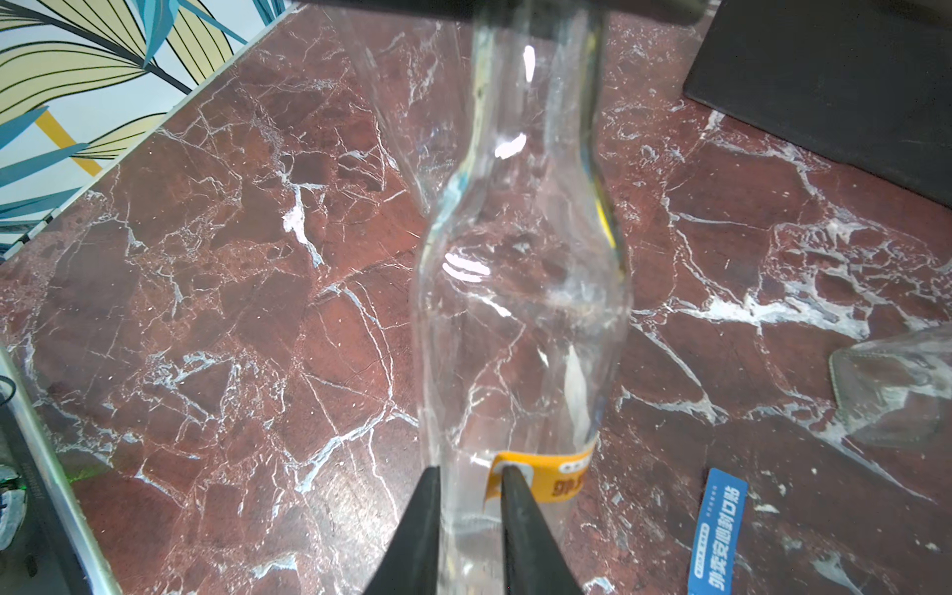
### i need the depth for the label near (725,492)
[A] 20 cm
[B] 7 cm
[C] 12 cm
[A]

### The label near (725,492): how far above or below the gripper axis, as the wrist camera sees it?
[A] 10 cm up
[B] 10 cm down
[B]

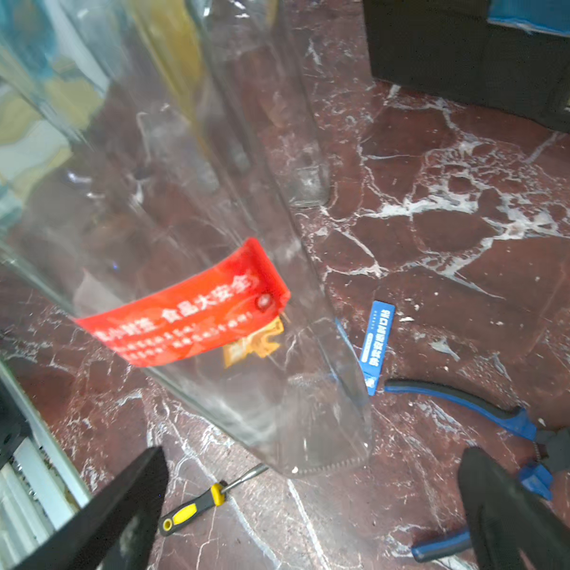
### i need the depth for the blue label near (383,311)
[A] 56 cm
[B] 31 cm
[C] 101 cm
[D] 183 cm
[B]

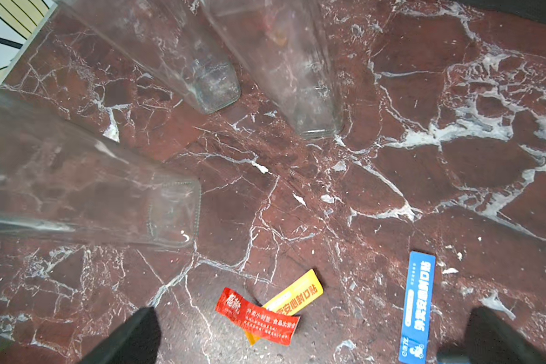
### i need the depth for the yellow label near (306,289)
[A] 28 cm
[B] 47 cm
[A]

